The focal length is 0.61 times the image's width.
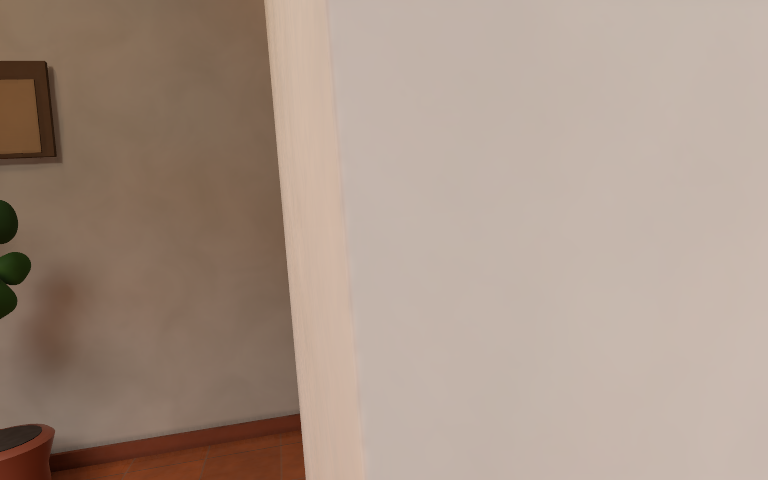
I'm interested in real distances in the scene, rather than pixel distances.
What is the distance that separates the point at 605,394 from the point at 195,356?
2937 mm

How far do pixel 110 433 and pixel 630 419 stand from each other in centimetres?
317.4

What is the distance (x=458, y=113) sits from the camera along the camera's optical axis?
0.149 m

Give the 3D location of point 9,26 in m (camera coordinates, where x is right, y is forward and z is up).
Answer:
(-1.994, 2.542, 1.137)

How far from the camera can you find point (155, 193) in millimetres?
2717

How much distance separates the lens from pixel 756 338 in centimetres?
17.7

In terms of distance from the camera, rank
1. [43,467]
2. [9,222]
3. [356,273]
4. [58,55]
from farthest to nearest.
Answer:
1. [58,55]
2. [43,467]
3. [9,222]
4. [356,273]

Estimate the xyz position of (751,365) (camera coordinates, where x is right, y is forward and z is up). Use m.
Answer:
(0.136, 0.177, -0.046)

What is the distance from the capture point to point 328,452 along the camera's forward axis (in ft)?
0.940

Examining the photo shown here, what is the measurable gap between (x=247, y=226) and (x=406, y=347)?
2808 mm

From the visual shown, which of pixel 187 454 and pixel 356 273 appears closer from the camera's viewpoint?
pixel 356 273

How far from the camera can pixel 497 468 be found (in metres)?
0.155

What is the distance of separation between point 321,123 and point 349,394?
0.095m

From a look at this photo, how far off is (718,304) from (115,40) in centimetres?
317.1

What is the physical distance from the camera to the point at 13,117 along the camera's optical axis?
8.107ft

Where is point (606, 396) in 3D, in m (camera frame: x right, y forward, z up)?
(0.076, 0.163, -0.054)

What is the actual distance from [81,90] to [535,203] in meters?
3.110

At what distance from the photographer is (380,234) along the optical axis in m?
0.145

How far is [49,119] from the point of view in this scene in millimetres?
2517

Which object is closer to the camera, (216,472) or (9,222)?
(9,222)

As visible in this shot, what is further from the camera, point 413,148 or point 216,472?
point 216,472

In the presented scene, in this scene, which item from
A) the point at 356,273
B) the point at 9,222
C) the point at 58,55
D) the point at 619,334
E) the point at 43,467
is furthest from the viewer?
the point at 58,55

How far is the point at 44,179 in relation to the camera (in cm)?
259.2
